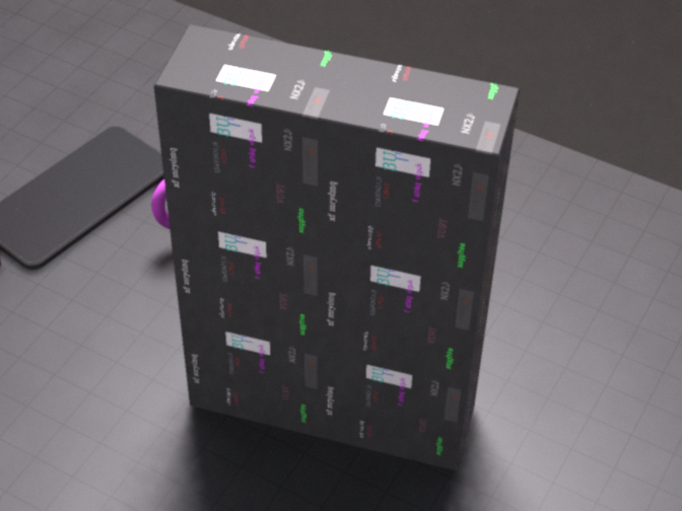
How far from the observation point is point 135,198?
1087mm

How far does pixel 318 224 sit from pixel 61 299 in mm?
307

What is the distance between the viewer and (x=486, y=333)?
1004 mm

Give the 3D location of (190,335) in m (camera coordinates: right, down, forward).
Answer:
(-0.097, 0.051, 0.897)

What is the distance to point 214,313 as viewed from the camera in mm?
873

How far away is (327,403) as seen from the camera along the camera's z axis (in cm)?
90.9

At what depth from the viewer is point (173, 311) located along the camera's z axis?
1.014 meters

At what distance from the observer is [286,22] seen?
2.639m

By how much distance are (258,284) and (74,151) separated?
1.097 ft

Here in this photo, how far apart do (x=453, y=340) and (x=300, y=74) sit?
0.189m

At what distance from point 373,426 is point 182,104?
276 millimetres

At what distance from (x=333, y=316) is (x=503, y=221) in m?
0.278

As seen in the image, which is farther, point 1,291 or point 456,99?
point 1,291

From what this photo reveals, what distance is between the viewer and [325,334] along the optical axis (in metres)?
0.857

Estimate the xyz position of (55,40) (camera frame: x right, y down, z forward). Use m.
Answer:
(-0.251, -0.189, 1.221)

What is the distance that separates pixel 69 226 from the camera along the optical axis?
1058 millimetres

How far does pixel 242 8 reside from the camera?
8.748ft

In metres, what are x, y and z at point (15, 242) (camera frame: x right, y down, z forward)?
(-0.245, -0.010, 1.046)

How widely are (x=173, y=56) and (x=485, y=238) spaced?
19.7 cm
